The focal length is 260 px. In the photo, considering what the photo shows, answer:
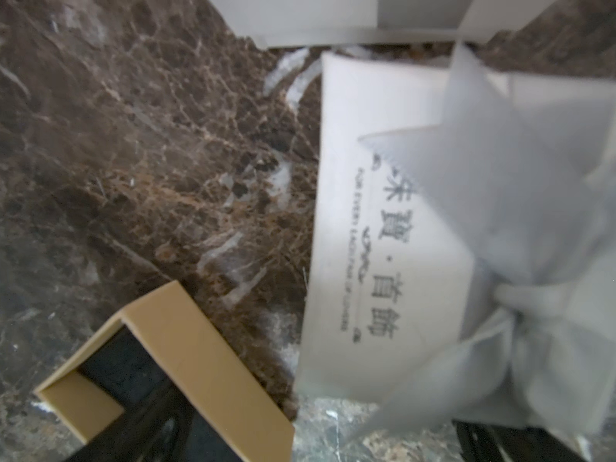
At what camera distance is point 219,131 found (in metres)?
0.094

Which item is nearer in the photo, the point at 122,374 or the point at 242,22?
the point at 242,22

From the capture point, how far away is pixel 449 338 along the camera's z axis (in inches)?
2.16

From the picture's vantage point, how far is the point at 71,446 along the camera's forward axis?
13.0cm

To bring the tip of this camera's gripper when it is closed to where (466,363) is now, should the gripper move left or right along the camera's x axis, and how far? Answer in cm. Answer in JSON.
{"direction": "right", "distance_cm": 2.9}

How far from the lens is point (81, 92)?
98 mm

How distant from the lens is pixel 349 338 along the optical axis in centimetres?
5.9

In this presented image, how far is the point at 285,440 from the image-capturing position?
0.343ft

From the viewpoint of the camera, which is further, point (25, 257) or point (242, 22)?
point (25, 257)

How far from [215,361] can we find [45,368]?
0.090 metres

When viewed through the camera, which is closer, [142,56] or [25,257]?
[142,56]

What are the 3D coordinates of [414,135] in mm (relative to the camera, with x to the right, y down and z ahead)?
(21, -17, 49)

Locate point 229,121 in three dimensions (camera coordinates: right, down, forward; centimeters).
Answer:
(-2.8, -3.6, 9.3)

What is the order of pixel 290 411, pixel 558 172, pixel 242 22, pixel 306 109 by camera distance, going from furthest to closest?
pixel 290 411
pixel 306 109
pixel 242 22
pixel 558 172

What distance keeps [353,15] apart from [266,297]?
88 mm

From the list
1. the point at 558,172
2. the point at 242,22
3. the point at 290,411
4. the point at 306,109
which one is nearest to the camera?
the point at 558,172

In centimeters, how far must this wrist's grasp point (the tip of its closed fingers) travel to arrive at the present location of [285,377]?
2.0

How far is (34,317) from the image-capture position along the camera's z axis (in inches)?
4.69

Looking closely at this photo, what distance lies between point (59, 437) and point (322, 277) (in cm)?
16.4

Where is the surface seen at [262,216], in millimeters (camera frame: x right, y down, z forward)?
(-17, -5, 97)

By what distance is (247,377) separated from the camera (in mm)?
106

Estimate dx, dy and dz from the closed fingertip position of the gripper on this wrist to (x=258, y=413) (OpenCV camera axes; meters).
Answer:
(-0.024, 0.015, 0.005)

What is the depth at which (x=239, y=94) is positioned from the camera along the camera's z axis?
0.298 ft

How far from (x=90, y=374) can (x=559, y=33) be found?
0.634 ft

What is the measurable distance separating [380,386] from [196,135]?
0.094 metres

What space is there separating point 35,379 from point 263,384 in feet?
0.354

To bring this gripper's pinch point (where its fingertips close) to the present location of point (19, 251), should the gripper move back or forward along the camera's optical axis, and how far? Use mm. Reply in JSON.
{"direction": "forward", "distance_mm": 19}
